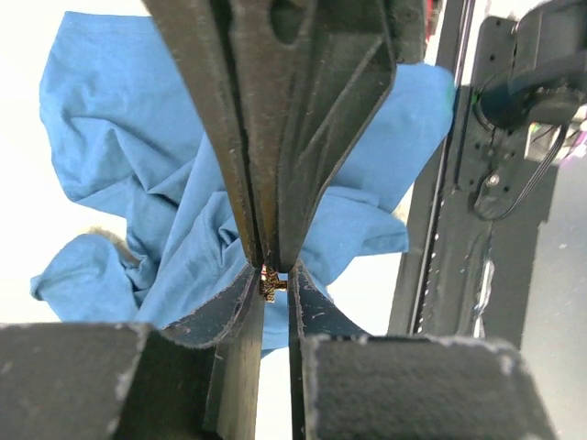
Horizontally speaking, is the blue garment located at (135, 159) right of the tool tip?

no

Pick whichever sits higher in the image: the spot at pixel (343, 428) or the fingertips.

the fingertips

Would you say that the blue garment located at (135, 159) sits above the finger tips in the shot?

yes

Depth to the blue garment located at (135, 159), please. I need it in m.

0.361 metres

